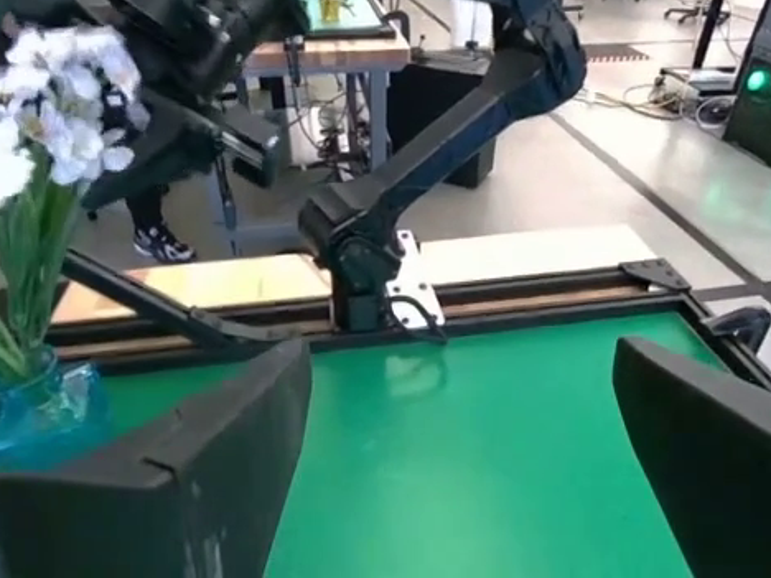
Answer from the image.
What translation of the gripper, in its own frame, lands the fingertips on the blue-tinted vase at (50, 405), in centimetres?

Left by 26.4 cm, down by 16.3 cm and forward by 22.4 cm

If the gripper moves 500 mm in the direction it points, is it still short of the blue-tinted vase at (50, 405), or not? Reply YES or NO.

NO

